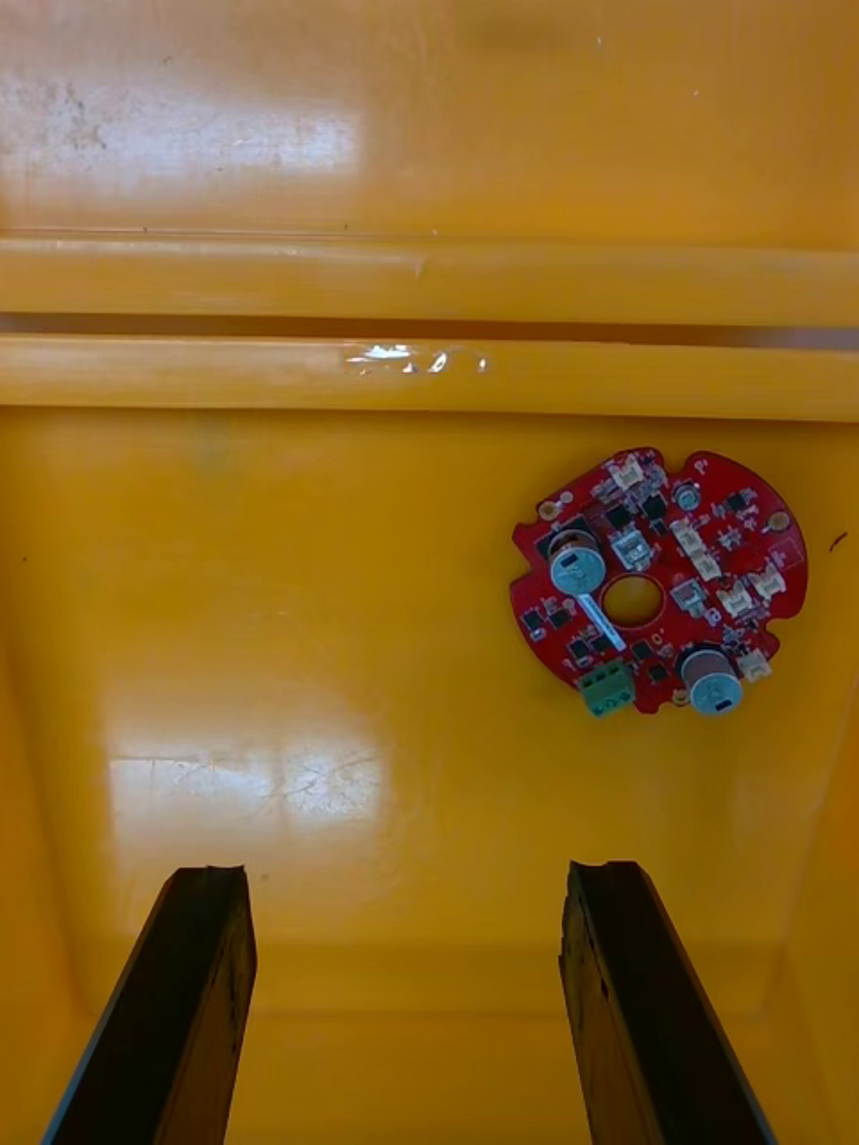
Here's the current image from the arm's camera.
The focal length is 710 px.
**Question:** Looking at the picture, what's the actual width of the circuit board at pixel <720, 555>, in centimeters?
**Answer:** Approx. 9.1 cm

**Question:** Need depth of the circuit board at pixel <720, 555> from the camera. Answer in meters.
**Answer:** Approx. 0.217 m

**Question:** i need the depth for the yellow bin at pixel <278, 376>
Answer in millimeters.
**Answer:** Approx. 150 mm

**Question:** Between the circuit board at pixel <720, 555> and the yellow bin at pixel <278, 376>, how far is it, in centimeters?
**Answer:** Approx. 14.6 cm

